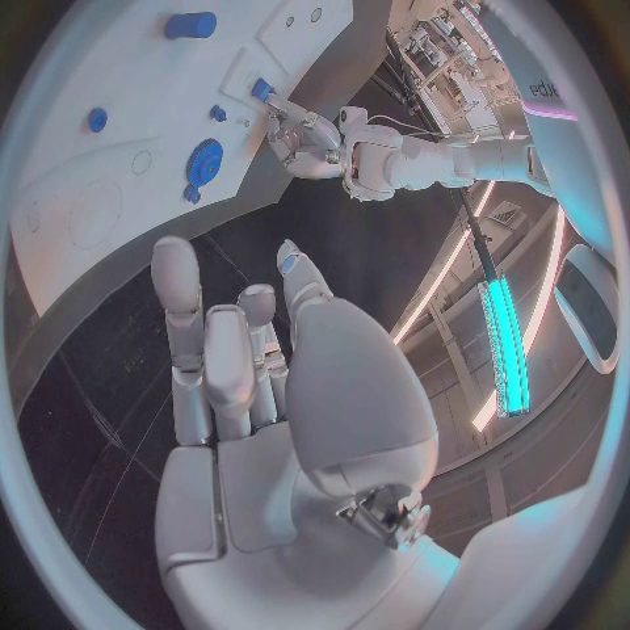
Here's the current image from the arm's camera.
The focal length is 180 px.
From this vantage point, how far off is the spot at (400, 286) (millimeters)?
1118 millimeters
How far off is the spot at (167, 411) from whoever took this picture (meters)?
0.514 meters
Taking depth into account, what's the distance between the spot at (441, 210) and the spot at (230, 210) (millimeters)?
1274 millimeters
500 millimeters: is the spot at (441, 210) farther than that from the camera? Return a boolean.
true
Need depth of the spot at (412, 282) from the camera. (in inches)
43.9 inches
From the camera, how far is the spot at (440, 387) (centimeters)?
206.2 centimeters
